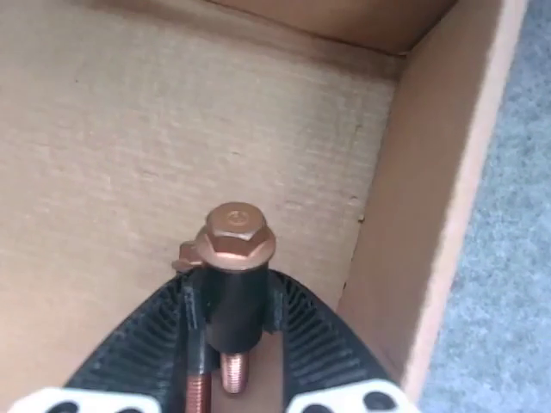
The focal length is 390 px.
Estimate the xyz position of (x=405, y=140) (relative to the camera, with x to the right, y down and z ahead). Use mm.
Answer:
(44, -19, 126)

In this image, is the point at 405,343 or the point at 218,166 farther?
the point at 218,166

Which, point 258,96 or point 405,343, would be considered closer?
point 405,343

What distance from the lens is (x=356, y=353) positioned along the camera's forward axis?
88 millimetres

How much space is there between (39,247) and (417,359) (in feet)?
0.471

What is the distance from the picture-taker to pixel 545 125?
5.83 inches

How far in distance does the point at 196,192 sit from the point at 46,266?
0.219 feet

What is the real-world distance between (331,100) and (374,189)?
39mm

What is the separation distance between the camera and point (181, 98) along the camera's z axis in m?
0.156

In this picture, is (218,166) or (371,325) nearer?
(371,325)

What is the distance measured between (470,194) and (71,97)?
5.84 inches

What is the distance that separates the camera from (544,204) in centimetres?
14.7

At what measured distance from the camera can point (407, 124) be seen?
0.128 m

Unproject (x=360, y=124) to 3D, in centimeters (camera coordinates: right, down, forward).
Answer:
(3.5, -2.9, 15.2)

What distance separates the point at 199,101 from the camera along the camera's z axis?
0.155m

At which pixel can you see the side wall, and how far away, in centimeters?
(430, 198), 9.7 centimeters

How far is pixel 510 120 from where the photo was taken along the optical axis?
14.9 centimetres

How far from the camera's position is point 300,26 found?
15.2 centimetres
